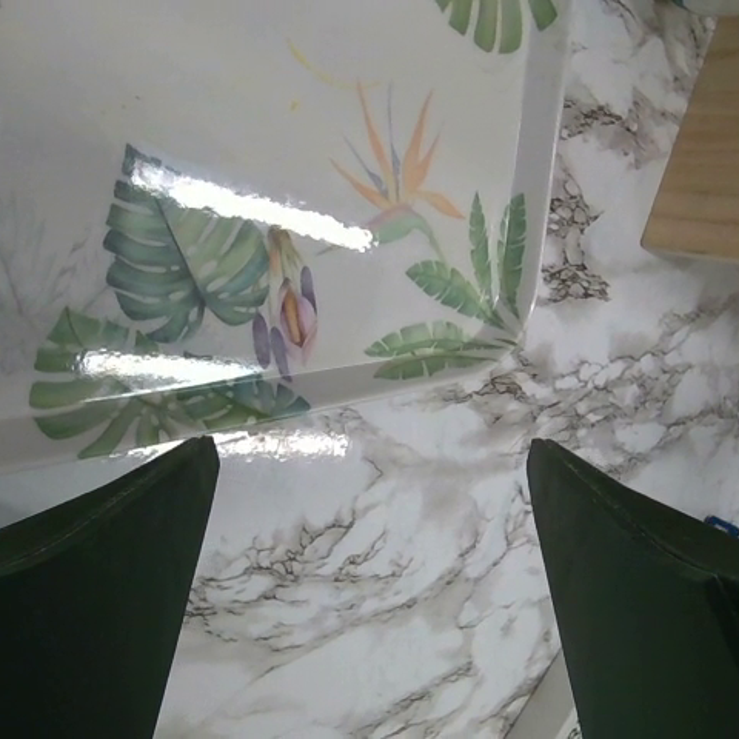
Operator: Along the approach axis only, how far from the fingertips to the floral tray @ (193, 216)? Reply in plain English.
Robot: In the pointing direction, the distance still to close between the jaws and the floral tray is 9.1 centimetres.
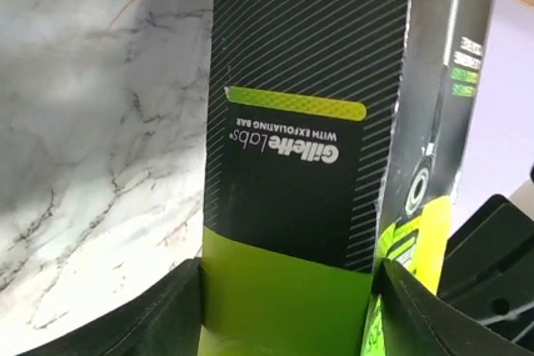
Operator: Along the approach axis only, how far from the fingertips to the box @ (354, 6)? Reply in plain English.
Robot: In the pointing direction, the distance still to close between the jaws and the box is 2.5 centimetres.
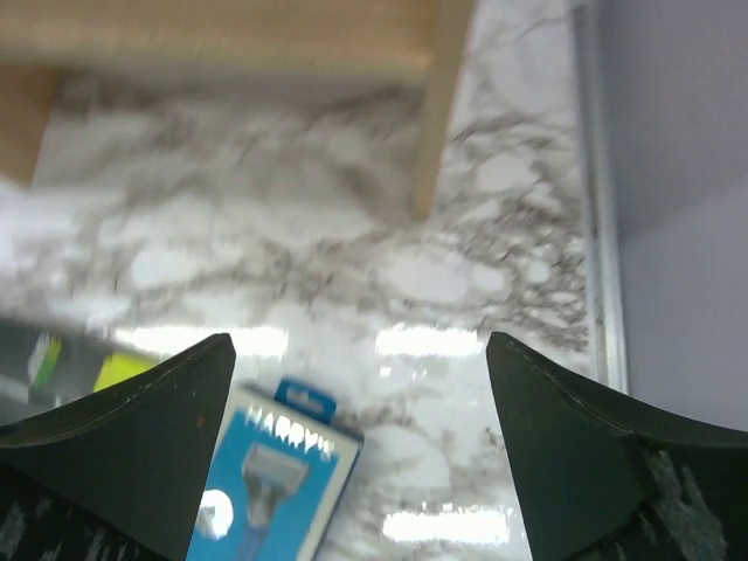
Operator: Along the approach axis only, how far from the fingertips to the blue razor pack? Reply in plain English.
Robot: In the pointing direction, the distance still to close between the jaws and the blue razor pack is 3.7 centimetres.
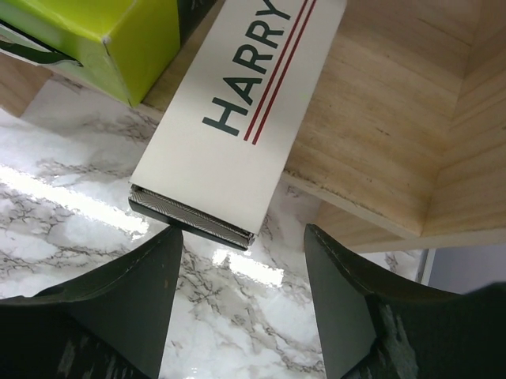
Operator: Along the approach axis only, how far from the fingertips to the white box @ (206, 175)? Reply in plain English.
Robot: In the pointing direction, the distance still to close between the jaws and the white box is 0.8 centimetres.
